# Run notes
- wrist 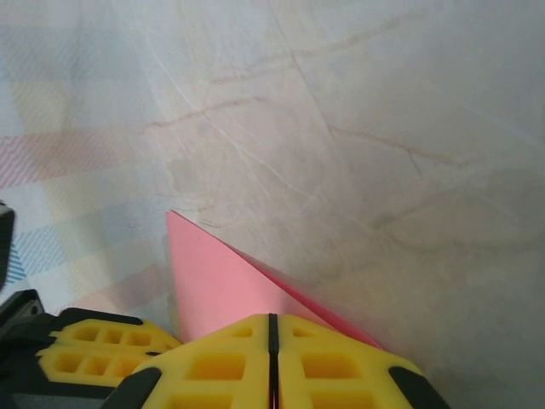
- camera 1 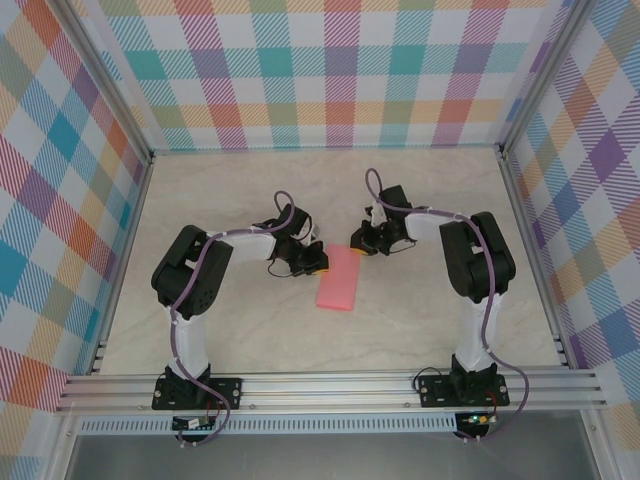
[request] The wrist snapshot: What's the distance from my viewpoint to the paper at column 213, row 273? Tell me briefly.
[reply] About 4.8in from the camera.
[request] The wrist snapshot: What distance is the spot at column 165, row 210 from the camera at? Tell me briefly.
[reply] The spot at column 165, row 210 sits about 5.3in away.
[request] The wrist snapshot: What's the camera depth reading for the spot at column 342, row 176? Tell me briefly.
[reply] It's 2.8in away.
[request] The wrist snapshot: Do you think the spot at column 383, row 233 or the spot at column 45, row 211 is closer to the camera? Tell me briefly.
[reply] The spot at column 383, row 233 is closer.
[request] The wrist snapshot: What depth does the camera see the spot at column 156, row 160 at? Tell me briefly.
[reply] Estimated at 5.0in.
